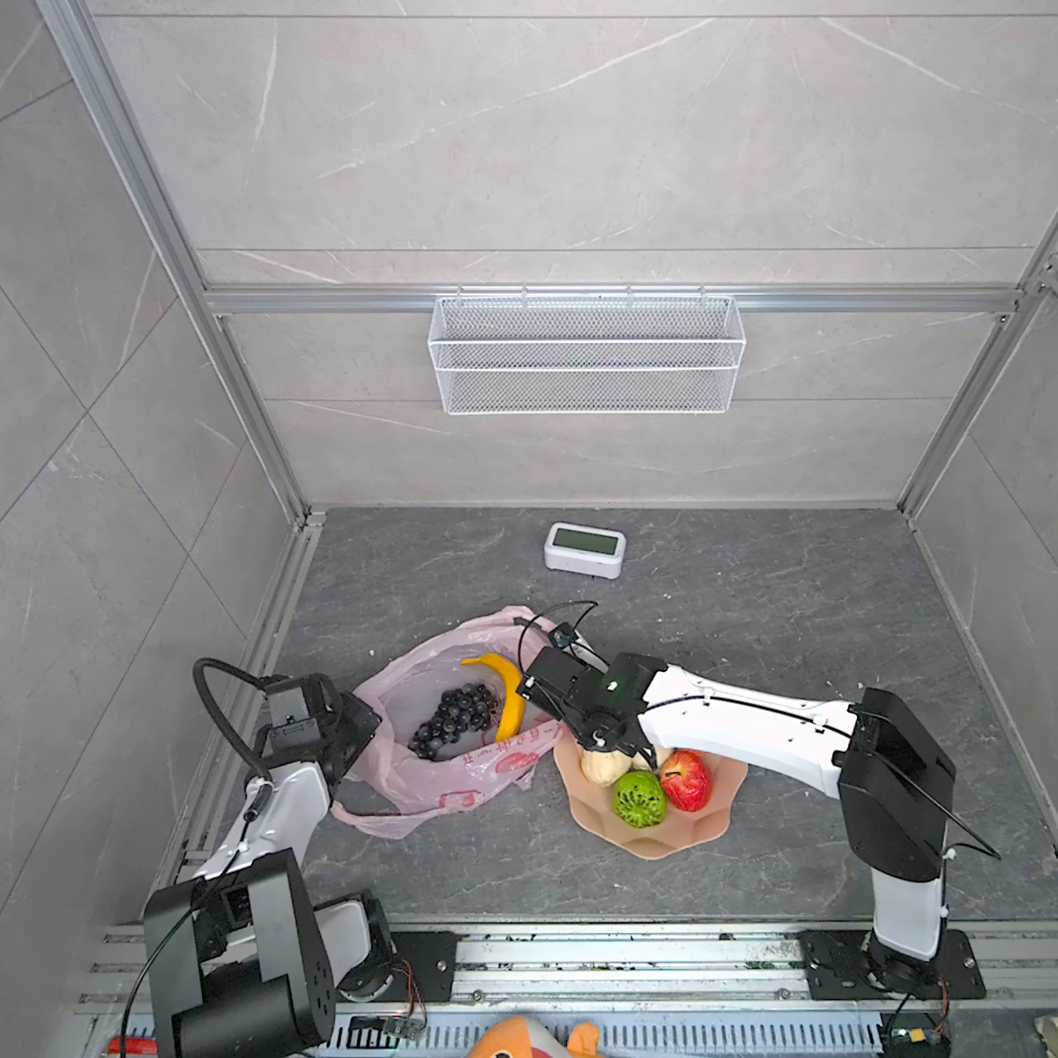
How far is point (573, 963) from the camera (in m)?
0.761
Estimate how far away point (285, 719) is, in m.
0.690
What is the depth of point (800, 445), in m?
1.162
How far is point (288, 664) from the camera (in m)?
1.014
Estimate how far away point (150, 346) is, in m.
0.847
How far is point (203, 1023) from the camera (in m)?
0.404
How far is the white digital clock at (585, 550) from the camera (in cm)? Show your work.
Edge pixels: (543, 545), (627, 556)
Real size ≈ 14.7 cm
Size in pixels = √((627 − 543)² + (556 − 545)²) = 85 px
Focal length ≈ 640 px
Depth = focal length × real size ÷ size in pixels = 640 × 14.7 ÷ 85 = 110.7 cm
